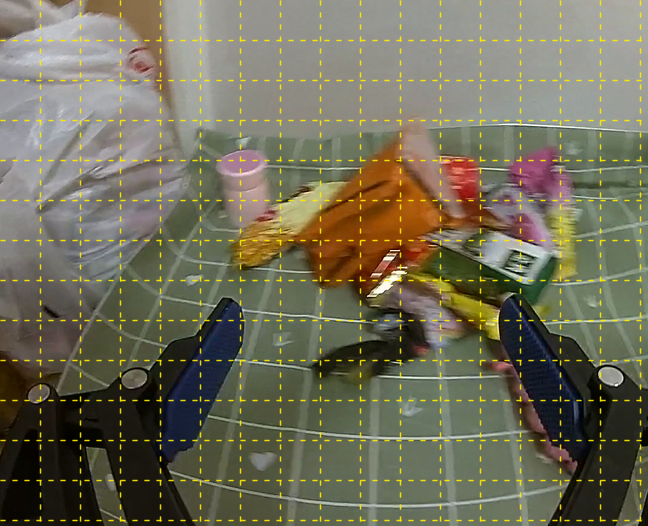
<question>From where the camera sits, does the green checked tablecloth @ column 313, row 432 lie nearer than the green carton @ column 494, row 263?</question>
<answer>Yes.</answer>
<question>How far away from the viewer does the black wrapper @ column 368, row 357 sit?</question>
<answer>26.6 cm.</answer>
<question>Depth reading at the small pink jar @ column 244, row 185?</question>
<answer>35.4 cm.</answer>
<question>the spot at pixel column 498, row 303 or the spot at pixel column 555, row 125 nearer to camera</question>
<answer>The spot at pixel column 498, row 303.</answer>
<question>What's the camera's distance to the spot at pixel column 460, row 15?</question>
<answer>28.5 cm.</answer>
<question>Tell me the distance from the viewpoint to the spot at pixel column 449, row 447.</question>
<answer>22.1 cm.</answer>
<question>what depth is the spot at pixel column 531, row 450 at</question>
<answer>20.9 cm.</answer>
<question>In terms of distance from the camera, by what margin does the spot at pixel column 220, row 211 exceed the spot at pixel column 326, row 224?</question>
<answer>10.2 cm.</answer>
